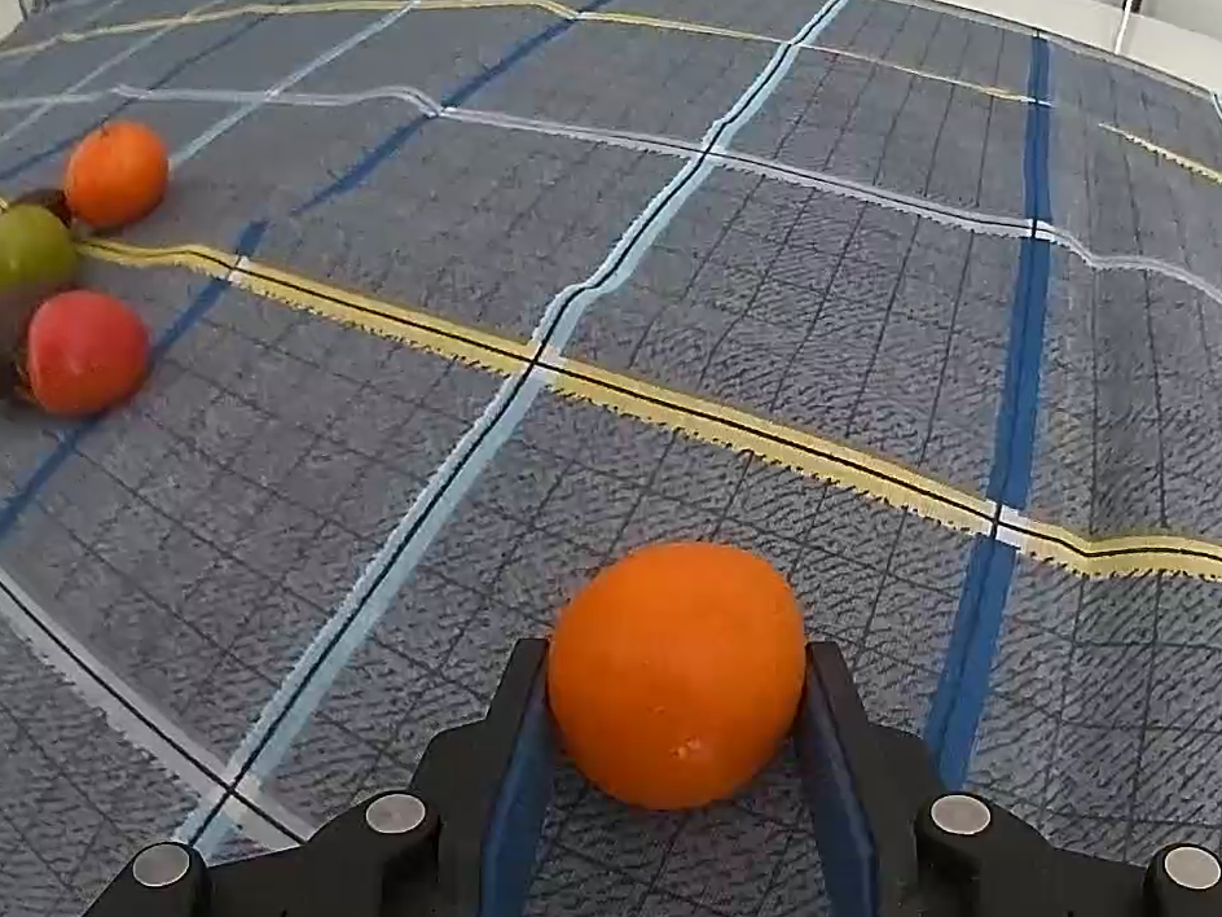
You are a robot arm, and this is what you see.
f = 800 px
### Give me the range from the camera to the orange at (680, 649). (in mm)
103

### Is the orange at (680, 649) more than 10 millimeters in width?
Yes

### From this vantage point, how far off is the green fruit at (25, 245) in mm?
180

